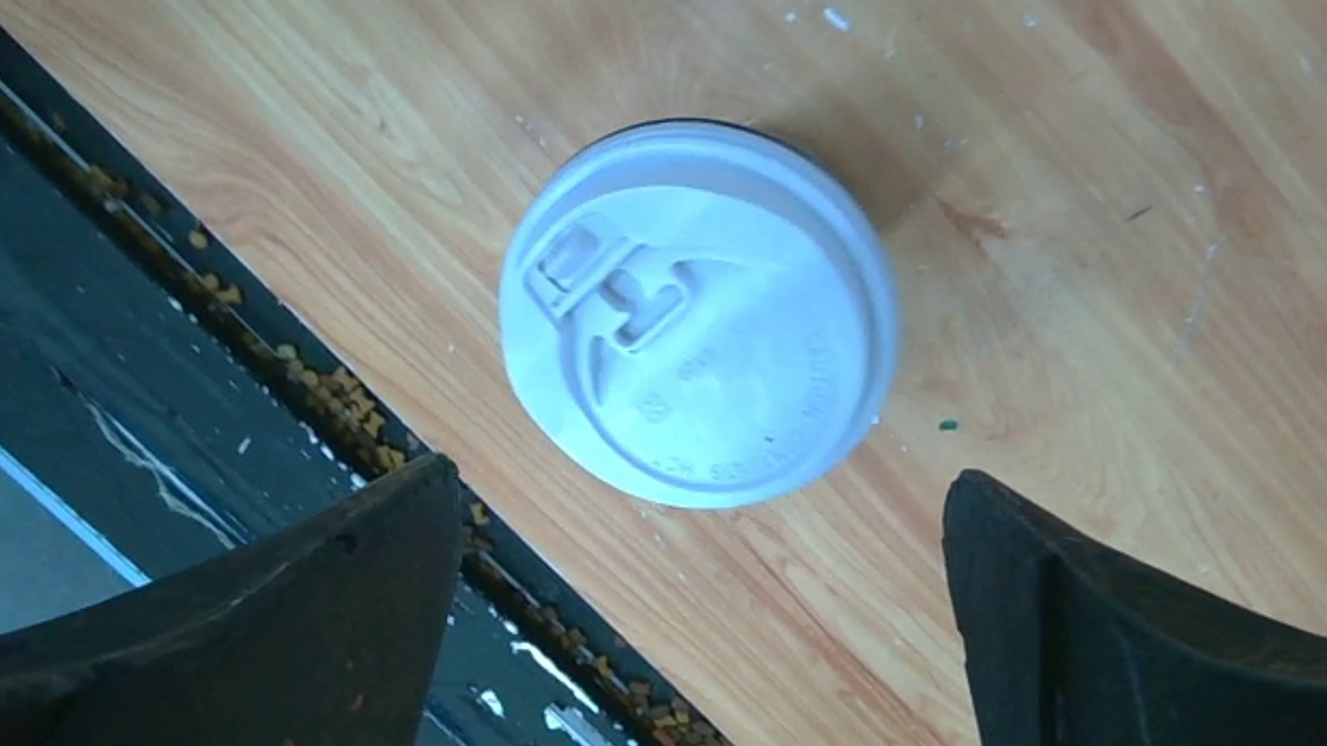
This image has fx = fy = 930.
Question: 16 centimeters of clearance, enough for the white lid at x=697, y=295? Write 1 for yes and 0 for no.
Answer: 1

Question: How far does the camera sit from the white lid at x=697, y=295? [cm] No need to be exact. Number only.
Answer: 19

